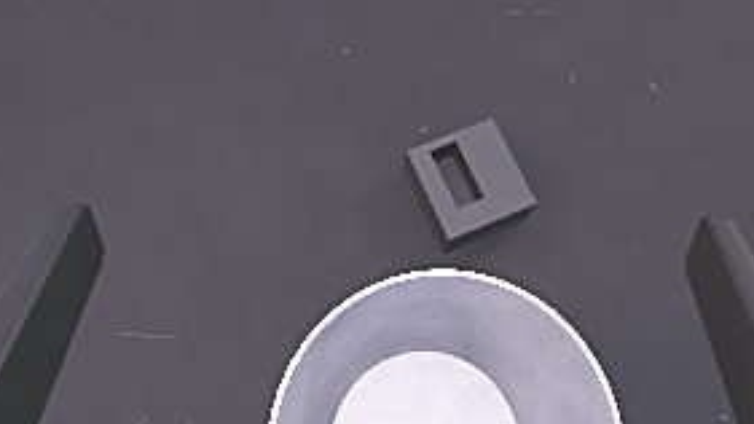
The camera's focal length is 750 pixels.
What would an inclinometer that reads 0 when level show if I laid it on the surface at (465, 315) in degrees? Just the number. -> 81
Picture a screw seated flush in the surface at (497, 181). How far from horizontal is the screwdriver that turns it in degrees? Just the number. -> 89
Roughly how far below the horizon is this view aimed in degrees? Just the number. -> 72
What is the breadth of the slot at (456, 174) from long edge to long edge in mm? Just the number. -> 21
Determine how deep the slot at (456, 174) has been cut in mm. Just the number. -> 28
